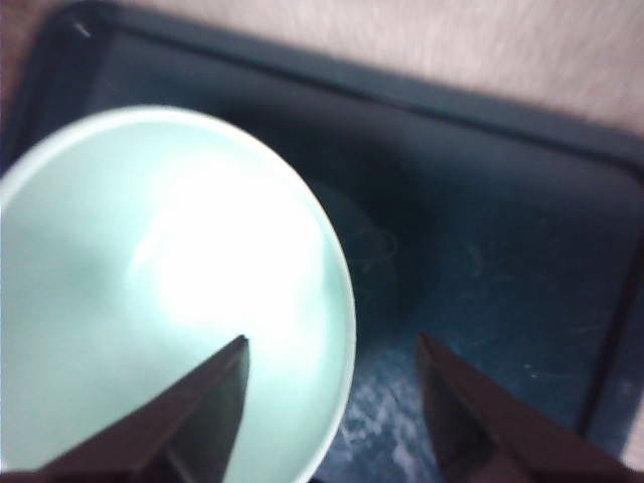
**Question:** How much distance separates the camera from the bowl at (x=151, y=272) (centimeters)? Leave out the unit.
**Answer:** 17.6

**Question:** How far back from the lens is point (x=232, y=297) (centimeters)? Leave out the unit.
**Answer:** 17.3

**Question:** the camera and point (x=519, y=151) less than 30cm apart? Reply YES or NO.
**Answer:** YES

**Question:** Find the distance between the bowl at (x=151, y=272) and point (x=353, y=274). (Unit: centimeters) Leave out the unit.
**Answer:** 7.8

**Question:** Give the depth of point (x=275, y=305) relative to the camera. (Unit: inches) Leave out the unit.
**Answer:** 6.6

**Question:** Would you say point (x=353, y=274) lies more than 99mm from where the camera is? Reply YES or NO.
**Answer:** YES

